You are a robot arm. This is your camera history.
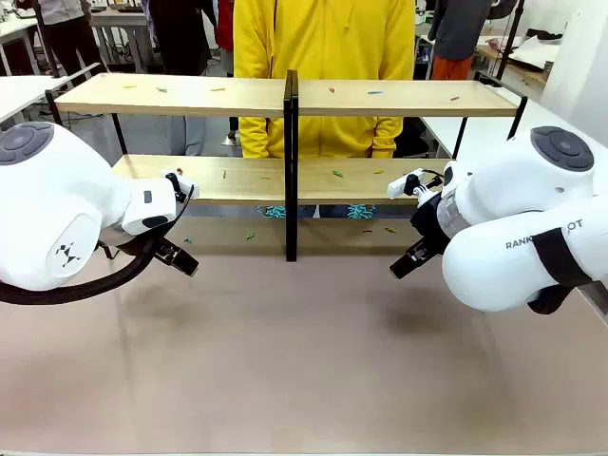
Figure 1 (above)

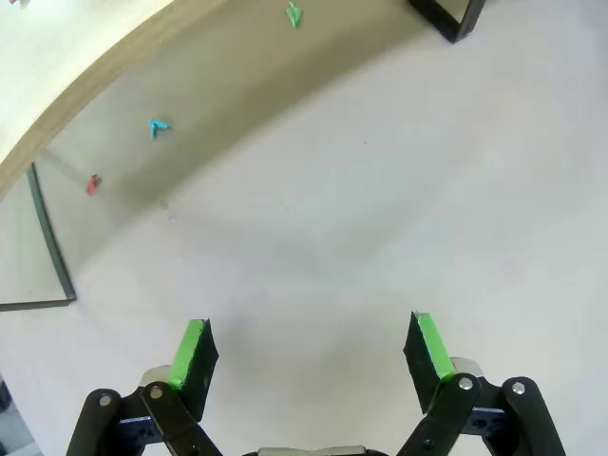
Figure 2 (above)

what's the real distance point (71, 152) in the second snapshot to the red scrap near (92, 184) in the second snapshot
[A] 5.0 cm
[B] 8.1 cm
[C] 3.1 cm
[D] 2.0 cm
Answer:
A
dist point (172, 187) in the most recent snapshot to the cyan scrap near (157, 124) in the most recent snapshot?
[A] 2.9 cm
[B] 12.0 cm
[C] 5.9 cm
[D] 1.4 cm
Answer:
C
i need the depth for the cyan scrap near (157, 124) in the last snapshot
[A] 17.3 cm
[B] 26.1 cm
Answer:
B
